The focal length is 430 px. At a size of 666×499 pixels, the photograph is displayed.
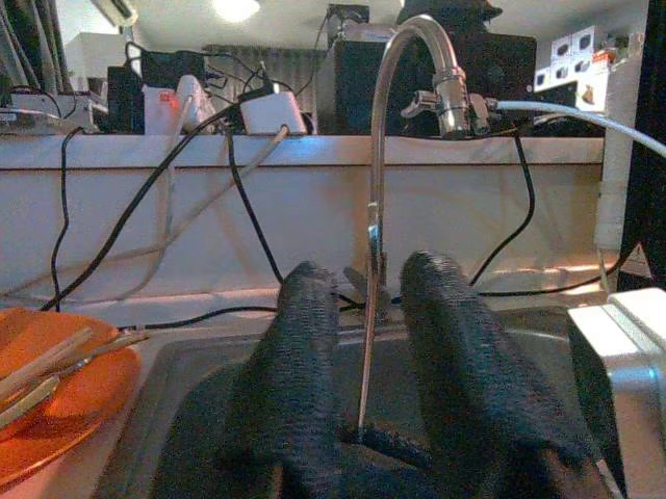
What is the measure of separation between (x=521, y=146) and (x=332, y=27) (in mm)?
362

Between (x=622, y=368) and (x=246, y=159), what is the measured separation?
458mm

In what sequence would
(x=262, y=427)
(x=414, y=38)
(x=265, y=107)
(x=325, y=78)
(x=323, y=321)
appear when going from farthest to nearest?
(x=325, y=78) → (x=265, y=107) → (x=414, y=38) → (x=323, y=321) → (x=262, y=427)

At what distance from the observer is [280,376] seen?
6.3 cm

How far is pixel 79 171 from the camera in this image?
0.46 metres

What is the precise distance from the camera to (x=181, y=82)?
0.47m

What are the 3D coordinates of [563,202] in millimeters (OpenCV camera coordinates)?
(335, -69, 615)

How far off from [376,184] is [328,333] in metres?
0.43

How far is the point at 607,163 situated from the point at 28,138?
67.2 centimetres

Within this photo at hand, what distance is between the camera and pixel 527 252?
2.071 feet

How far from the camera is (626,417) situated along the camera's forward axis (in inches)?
3.81

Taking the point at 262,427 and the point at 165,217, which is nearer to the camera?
the point at 262,427

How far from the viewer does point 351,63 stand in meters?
0.56

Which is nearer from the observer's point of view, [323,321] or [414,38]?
[323,321]

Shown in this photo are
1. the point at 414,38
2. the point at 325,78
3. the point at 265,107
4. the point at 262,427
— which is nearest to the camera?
the point at 262,427

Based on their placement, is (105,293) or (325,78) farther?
(325,78)

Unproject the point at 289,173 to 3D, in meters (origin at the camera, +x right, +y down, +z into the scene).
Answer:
(-0.058, -0.094, 0.523)

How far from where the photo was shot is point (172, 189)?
19.02 inches

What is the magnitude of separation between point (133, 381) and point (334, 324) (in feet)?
1.19

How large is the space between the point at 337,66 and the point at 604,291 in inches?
19.34

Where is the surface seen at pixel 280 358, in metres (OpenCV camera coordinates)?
(-0.009, 0.017, 0.066)

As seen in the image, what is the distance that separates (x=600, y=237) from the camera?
543 millimetres

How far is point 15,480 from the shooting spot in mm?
260
